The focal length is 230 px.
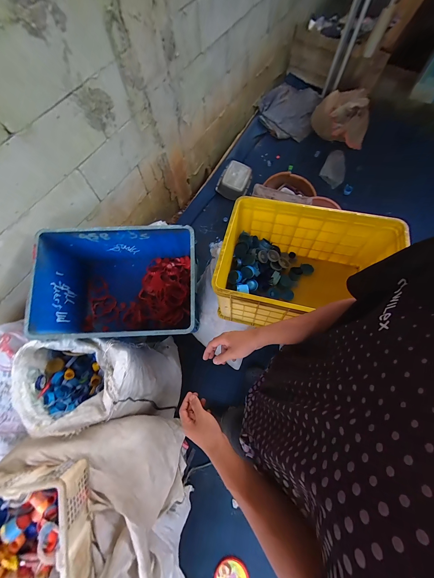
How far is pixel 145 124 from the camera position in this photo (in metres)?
1.180

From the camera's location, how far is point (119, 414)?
2.963ft

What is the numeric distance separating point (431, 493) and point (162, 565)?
3.947 feet

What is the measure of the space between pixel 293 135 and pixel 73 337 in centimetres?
230.3

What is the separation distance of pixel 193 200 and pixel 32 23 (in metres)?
1.191

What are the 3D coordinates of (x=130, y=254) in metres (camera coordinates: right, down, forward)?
(-0.467, -0.185, 1.248)

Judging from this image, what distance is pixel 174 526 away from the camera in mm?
1039

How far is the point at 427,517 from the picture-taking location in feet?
0.494

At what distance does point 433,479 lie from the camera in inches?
6.13

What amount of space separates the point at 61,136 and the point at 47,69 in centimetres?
18.9

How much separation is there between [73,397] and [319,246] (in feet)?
3.901

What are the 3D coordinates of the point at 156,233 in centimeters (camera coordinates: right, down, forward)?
(-25.1, -23.0, 95.9)

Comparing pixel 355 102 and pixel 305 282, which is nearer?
pixel 305 282

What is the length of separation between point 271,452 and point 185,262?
39.26 inches

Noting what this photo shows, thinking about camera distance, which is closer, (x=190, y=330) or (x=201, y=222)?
(x=190, y=330)

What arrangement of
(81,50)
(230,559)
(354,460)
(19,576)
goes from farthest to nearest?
(230,559), (81,50), (19,576), (354,460)

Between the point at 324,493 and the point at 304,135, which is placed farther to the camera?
the point at 304,135

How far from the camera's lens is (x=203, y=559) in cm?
114.4

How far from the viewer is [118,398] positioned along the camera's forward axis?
78.1 cm

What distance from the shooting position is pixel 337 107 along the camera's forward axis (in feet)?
5.374

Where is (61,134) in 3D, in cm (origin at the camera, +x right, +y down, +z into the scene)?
(-58.8, -58.7, 88.0)

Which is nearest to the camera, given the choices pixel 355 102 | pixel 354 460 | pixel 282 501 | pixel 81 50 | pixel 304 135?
pixel 354 460

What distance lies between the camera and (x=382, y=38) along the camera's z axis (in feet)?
5.450
